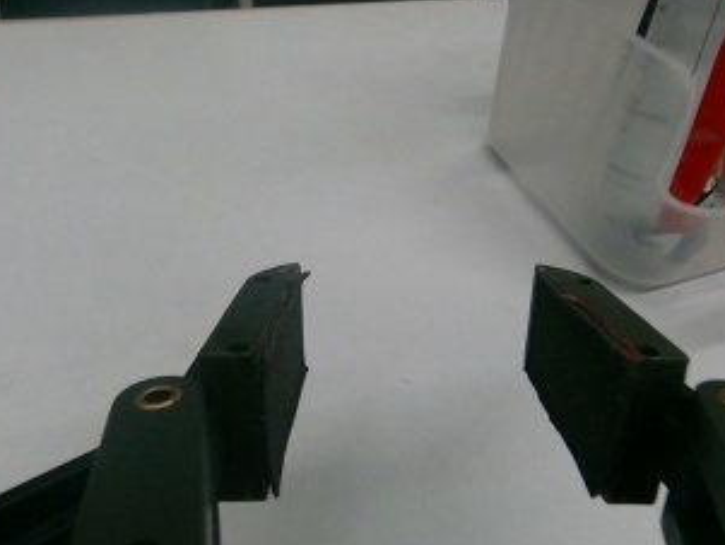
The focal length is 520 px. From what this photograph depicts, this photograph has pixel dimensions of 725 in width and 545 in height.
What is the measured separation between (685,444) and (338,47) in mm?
358

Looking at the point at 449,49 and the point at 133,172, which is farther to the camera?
the point at 449,49

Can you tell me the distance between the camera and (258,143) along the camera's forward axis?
279mm

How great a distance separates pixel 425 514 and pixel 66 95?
0.960ft

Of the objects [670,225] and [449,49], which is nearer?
[670,225]

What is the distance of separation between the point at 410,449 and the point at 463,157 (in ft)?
0.57

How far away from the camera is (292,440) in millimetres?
166

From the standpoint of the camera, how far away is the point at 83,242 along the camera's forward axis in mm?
219

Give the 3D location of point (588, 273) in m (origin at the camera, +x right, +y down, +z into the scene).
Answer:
(0.100, 0.001, 0.229)

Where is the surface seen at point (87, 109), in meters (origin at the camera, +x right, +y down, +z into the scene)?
(-0.151, -0.090, 0.289)

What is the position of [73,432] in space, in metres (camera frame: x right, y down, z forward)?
(-0.090, 0.050, 0.161)

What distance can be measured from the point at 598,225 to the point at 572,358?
150mm

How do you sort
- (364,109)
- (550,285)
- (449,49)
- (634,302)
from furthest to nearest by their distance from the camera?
(449,49)
(364,109)
(634,302)
(550,285)

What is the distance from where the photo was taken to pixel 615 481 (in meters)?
0.08

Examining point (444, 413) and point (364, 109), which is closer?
point (444, 413)

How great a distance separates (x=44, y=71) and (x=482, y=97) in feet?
0.88

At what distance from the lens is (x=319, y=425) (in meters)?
0.17

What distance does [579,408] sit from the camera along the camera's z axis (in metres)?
0.08

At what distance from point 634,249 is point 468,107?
15.8 centimetres

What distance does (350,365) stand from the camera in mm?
187

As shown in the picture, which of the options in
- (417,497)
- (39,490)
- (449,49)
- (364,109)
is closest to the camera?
(39,490)

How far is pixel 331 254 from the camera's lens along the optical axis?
22.5cm

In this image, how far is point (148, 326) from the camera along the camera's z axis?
0.19 metres
